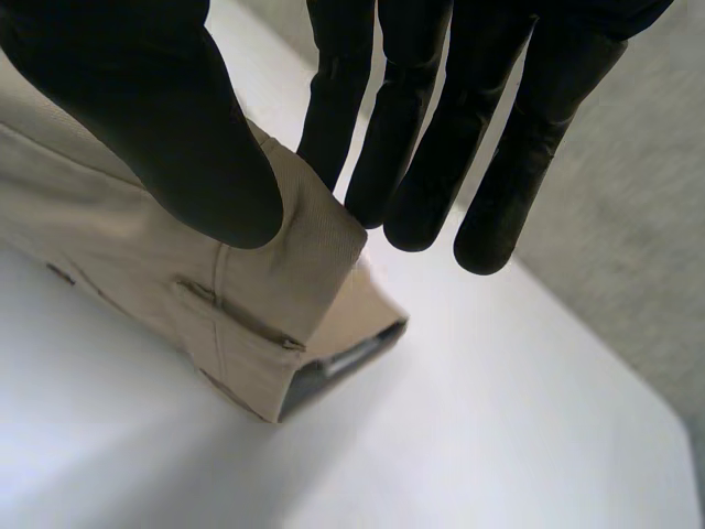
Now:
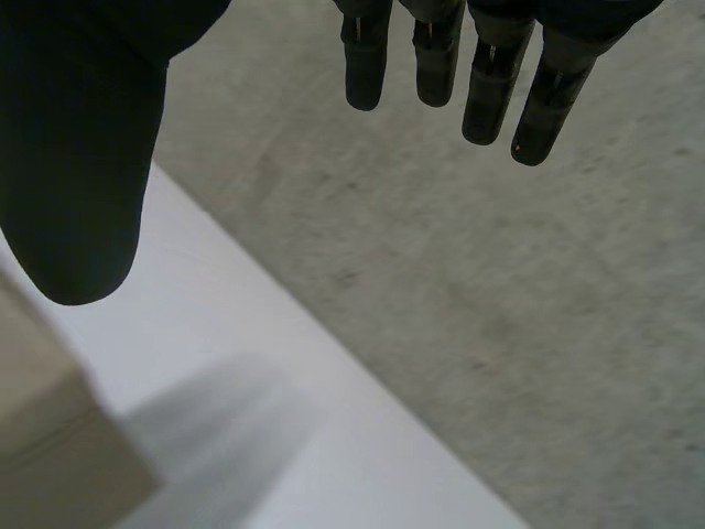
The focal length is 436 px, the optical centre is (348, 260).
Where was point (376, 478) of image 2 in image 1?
[529, 337]
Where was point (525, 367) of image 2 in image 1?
[665, 269]
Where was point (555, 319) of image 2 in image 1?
[697, 230]
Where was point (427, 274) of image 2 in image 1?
[580, 194]
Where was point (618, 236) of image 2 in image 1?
out of view
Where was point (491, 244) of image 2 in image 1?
[640, 167]
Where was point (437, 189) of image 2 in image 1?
[593, 122]
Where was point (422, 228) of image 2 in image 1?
[577, 156]
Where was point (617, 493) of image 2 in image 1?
out of view
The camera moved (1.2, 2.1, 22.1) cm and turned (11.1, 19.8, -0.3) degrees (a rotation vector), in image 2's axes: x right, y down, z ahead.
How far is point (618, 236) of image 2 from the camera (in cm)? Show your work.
Match in image 1: out of view, so can't triangulate
Depth by eye ≈ 50.0 cm
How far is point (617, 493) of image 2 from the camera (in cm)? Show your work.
Match in image 1: out of view, so can't triangulate
Depth by eye ≈ 51.8 cm
